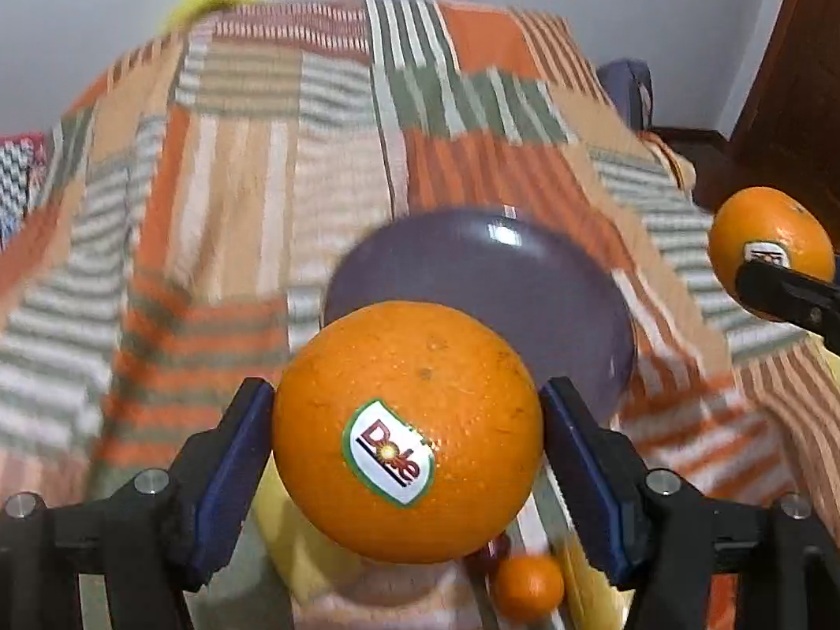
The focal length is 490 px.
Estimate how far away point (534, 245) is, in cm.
33.5
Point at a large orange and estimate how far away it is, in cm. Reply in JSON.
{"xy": [406, 415], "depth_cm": 8.8}
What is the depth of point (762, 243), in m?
0.151
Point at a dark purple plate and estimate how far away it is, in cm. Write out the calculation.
Position in the image: (494, 266)
Edges: (358, 244), (633, 342)
Apparent span = sqrt((633 - 358)^2 + (342 - 244)^2) = 292 px
True span: about 18.9 cm
Depth = focal length * true span / apparent span = 490 * 18.9 / 292 = 31.7 cm
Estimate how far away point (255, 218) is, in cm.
35.5
